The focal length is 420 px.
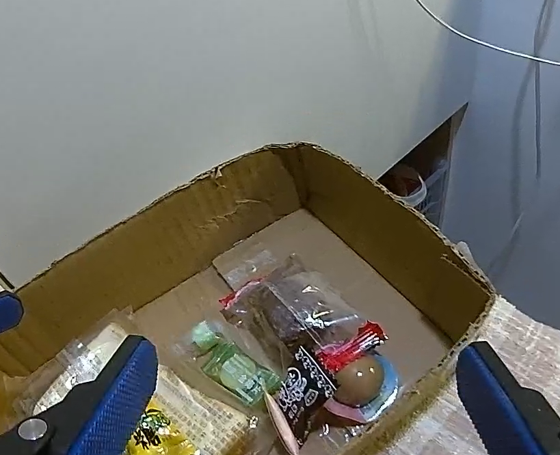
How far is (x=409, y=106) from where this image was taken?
1.579ft

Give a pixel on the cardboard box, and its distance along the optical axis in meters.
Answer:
[192, 236], 0.266 meters

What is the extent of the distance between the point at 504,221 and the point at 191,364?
2.101 ft

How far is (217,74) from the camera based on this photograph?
28.5 centimetres

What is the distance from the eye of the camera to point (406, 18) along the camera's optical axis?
1.294 ft

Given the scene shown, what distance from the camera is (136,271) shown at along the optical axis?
0.834 feet

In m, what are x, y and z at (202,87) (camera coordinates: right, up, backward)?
(-0.055, 0.098, -0.282)

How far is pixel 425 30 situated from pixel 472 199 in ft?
1.249

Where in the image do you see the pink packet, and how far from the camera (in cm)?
(284,424), 17.6 cm

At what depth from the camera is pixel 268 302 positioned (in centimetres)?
21.9

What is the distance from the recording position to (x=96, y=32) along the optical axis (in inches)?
8.25

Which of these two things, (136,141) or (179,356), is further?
(136,141)

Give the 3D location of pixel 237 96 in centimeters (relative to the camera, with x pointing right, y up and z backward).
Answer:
(-3.3, 9.9, -30.8)

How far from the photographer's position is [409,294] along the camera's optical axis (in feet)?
0.767

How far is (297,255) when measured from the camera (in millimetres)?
272

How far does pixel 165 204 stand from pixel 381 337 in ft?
0.476

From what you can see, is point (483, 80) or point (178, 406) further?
point (483, 80)

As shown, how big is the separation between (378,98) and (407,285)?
0.265 metres

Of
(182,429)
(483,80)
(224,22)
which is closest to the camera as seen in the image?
(182,429)
